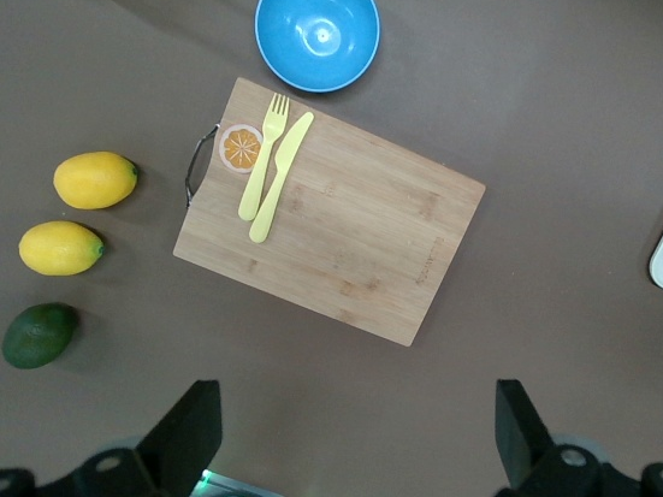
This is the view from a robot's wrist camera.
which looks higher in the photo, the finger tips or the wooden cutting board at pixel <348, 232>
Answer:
The wooden cutting board at pixel <348, 232>.
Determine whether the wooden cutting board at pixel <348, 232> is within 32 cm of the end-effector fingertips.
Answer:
No.
